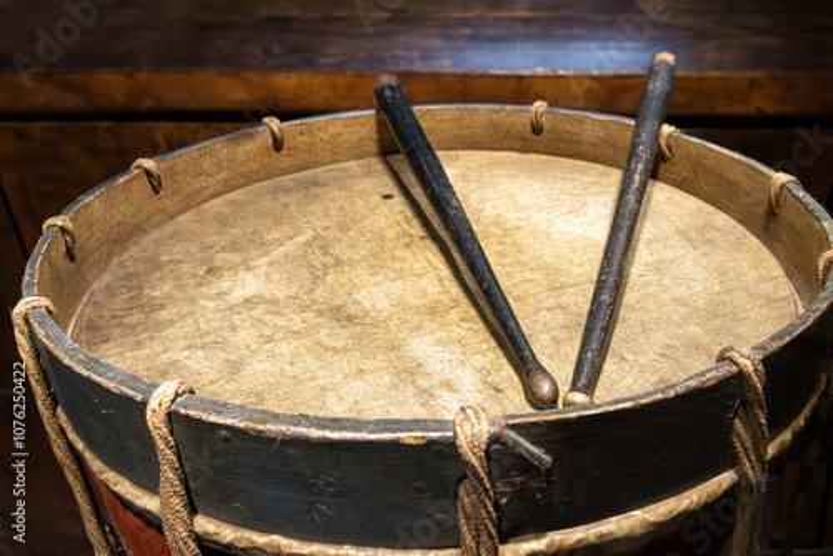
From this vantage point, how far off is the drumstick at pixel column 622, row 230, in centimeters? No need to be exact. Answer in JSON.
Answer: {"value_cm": 76}
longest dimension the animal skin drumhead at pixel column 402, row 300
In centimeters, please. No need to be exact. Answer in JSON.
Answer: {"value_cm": 46}
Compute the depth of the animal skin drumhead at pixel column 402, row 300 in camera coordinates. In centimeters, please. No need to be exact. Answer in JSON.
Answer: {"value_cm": 75}
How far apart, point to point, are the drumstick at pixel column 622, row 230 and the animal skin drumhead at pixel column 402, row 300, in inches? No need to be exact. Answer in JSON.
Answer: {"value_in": 6}
